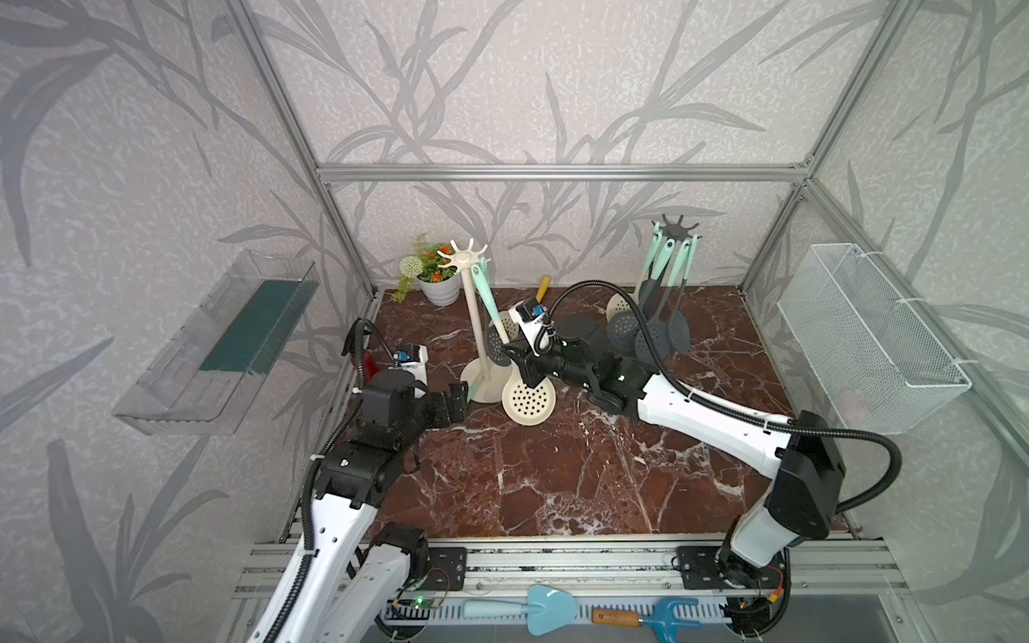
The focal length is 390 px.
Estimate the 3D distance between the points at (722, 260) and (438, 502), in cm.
102.4
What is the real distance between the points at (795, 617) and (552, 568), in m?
0.435
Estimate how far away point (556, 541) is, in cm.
79.3
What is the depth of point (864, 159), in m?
0.826
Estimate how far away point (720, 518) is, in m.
0.810
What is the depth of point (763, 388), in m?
1.007
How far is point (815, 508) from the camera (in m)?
0.429
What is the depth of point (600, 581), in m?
0.739
